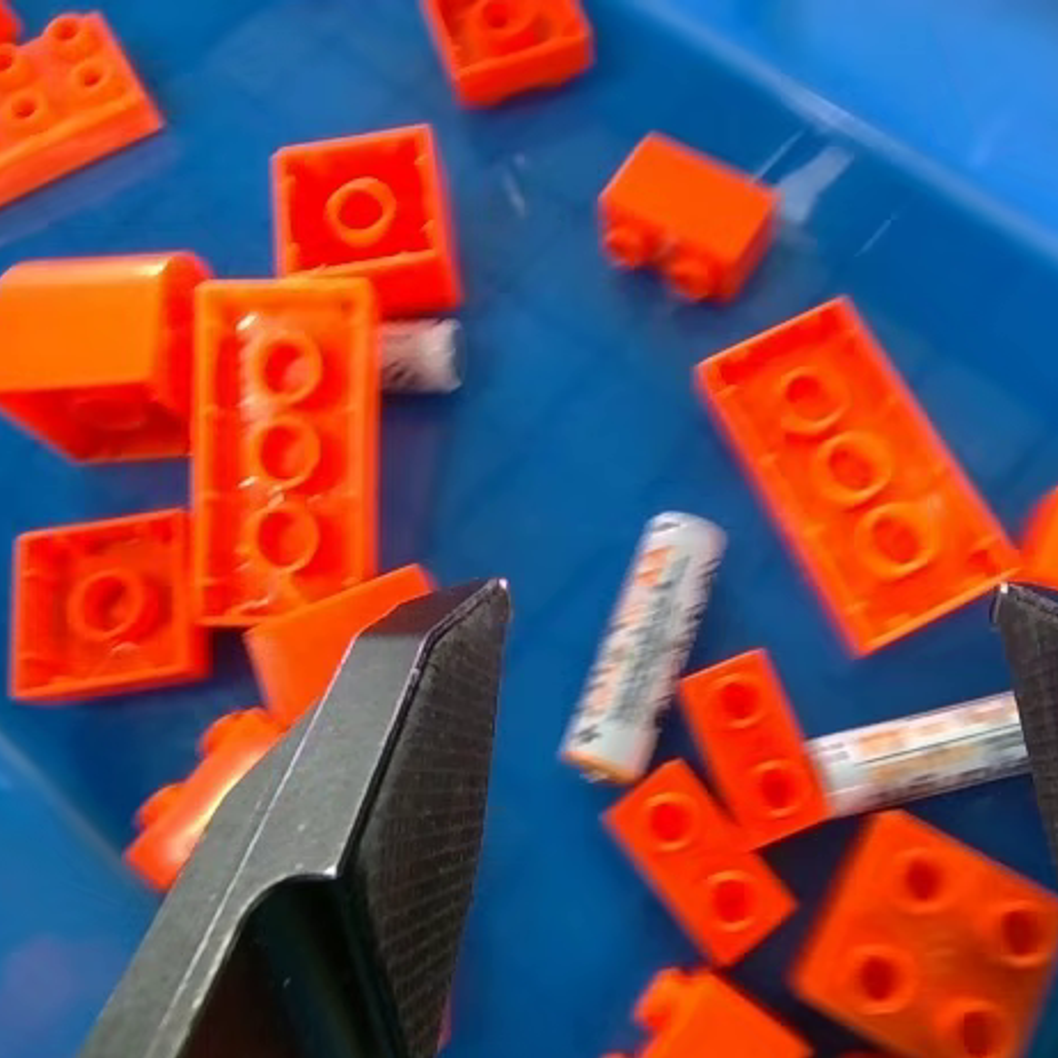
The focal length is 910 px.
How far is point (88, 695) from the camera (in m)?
0.145
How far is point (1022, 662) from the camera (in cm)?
10.0
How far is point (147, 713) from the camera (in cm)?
14.9
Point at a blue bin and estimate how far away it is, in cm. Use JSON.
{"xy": [1054, 287], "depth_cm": 16.8}
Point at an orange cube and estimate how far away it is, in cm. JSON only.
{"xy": [81, 360], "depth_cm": 14.3}
